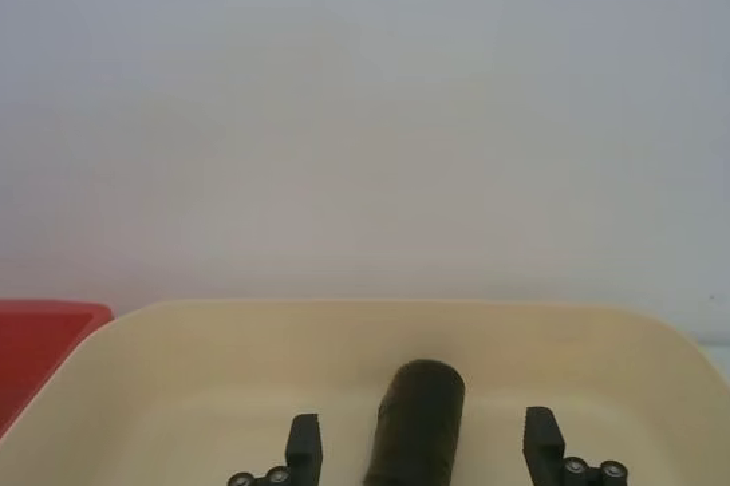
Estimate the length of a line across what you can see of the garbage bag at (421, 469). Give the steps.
True size: about 4.3 cm
Endpoints: (371, 452), (450, 480)
Size in pixels = sqrt((450 - 371)^2 + (480 - 452)^2) = 84 px
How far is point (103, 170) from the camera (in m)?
0.354
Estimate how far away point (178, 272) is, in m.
0.401
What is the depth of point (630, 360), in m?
0.340
